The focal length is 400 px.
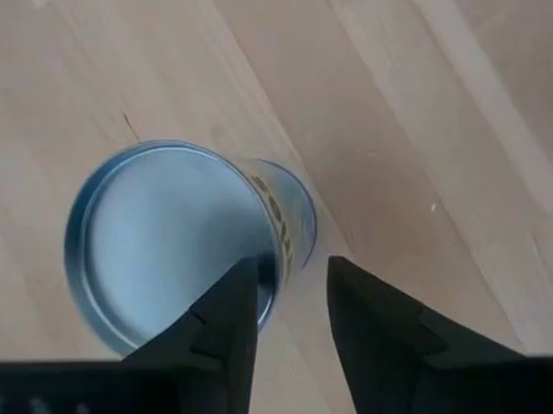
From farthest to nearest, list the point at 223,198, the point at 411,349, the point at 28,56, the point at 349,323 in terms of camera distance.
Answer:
1. the point at 28,56
2. the point at 223,198
3. the point at 349,323
4. the point at 411,349

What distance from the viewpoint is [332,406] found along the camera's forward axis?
0.657ft

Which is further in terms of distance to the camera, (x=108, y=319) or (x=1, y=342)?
(x=1, y=342)

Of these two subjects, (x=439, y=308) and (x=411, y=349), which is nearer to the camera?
(x=411, y=349)

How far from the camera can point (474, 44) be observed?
17.7cm

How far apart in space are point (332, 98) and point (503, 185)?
0.281 ft

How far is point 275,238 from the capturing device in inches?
4.24

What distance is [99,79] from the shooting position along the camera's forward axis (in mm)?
220

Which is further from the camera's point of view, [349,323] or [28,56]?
[28,56]

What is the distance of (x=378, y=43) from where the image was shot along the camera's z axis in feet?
0.609

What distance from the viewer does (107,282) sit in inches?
4.74

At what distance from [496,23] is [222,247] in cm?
15.6

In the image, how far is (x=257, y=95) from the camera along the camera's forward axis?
200mm

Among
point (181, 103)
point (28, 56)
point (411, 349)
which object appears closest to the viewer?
point (411, 349)

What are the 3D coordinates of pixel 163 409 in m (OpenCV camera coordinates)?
(-0.010, 0.018, 0.034)

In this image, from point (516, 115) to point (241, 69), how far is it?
5.04 inches

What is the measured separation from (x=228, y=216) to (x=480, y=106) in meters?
0.132

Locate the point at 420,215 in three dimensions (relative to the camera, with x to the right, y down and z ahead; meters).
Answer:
(0.066, 0.004, 0.186)

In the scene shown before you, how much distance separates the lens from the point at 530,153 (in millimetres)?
175

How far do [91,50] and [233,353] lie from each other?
220mm

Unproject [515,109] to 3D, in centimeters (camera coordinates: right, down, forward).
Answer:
(10.3, -4.2, 17.5)

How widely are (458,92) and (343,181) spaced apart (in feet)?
0.209

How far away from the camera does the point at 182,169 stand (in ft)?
0.367
